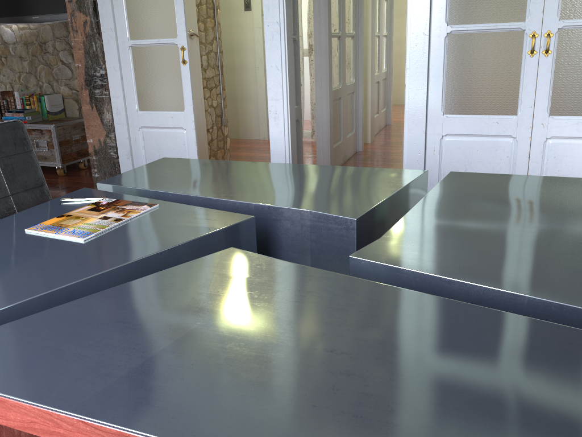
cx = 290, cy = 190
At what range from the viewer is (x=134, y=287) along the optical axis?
1.04 metres

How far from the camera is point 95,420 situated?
67 centimetres

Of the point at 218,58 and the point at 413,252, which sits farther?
the point at 218,58

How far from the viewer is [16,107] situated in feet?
16.4

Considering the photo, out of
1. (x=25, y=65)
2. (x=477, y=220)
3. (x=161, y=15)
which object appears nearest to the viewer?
(x=477, y=220)

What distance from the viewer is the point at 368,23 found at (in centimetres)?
539

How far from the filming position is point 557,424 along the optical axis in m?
0.63

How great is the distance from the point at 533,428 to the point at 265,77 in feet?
18.4

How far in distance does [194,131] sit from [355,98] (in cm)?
233

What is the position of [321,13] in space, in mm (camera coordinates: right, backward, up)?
(236, -3911, 1374)

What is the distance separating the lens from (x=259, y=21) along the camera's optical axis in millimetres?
5780

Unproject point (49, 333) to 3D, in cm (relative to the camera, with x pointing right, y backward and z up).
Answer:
(-42, -88, -25)

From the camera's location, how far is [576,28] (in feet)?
7.74

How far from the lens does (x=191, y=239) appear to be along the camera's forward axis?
1.29m

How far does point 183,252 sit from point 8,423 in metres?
0.58

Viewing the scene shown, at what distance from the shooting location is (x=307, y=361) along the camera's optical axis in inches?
30.7

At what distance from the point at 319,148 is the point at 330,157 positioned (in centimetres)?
13

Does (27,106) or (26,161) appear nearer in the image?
(26,161)

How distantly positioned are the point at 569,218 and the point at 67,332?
4.01 feet

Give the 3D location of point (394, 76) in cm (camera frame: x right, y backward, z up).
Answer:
(183, -890, 201)

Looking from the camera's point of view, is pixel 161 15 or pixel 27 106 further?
pixel 27 106

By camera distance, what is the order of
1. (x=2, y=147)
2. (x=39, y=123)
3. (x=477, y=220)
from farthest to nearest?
1. (x=39, y=123)
2. (x=2, y=147)
3. (x=477, y=220)

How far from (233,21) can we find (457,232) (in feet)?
17.1
